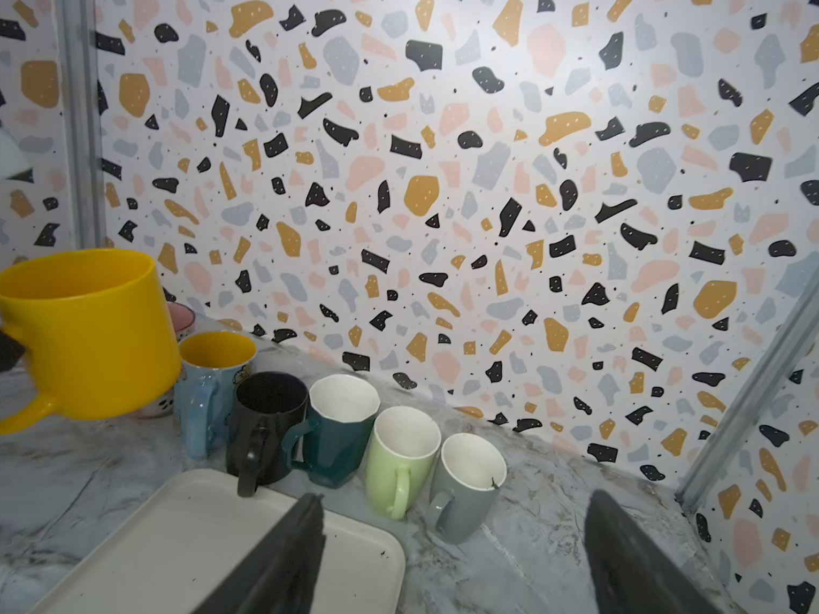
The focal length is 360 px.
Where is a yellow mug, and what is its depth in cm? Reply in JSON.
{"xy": [82, 331], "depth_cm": 22.4}
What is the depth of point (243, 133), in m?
0.600
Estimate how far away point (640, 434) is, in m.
0.670
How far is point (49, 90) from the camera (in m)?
0.566
